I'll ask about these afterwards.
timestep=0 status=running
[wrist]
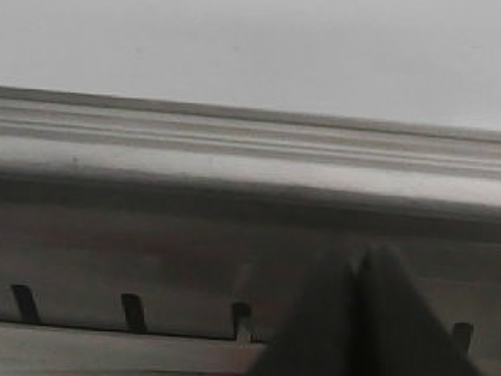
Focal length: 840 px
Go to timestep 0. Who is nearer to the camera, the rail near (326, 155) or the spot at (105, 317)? the rail near (326, 155)
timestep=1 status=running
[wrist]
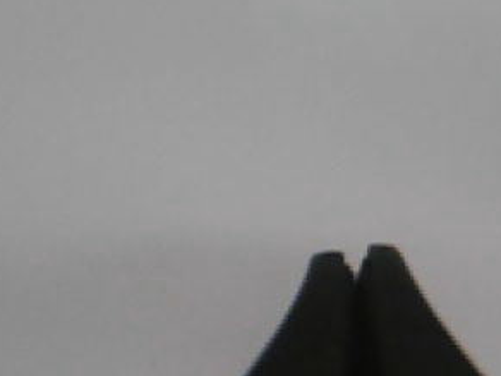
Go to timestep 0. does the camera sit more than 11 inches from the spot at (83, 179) nope
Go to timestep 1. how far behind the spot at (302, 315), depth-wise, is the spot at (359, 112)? 5.6 inches
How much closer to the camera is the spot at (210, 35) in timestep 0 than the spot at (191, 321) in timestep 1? 1.4 inches
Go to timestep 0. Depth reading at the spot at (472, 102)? 7.3 inches
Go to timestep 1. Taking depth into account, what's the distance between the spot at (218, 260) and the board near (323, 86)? 2.2 inches
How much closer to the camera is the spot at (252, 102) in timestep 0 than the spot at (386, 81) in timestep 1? 1.7 inches
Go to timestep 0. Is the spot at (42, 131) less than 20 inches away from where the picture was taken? yep
